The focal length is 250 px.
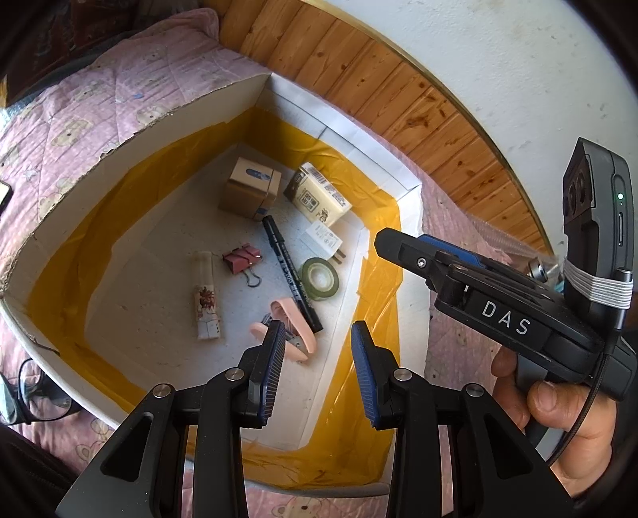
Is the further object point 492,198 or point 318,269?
point 492,198

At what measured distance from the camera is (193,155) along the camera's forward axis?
0.633ft

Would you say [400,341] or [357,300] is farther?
[357,300]

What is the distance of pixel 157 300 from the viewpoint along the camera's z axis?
6.88 inches

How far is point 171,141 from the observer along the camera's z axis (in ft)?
0.459

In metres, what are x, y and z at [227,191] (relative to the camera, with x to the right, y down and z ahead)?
(-0.089, -0.066, 0.223)

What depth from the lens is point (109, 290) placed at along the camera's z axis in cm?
15.2

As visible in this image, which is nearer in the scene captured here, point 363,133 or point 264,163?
point 363,133

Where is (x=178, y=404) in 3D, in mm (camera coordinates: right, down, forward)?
(-47, 49, 62)

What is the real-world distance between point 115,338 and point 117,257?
6.6cm

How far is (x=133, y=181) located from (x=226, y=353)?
0.506ft

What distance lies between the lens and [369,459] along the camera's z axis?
0.377ft

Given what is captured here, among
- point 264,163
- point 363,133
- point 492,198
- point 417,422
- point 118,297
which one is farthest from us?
point 492,198

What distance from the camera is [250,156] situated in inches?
11.57

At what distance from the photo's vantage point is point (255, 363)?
8.4 centimetres

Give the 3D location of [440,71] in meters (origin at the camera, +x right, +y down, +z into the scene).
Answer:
(0.286, -0.443, 0.401)

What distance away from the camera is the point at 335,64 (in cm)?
45.2

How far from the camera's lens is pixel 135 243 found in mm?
173

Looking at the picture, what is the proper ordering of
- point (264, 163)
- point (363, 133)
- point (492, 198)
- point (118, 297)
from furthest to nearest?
point (492, 198) > point (264, 163) > point (363, 133) > point (118, 297)

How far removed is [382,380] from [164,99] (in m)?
0.437

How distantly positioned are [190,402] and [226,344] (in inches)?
5.39

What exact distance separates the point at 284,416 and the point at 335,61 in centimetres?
66.8

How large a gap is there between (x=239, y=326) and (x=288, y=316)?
0.147 ft
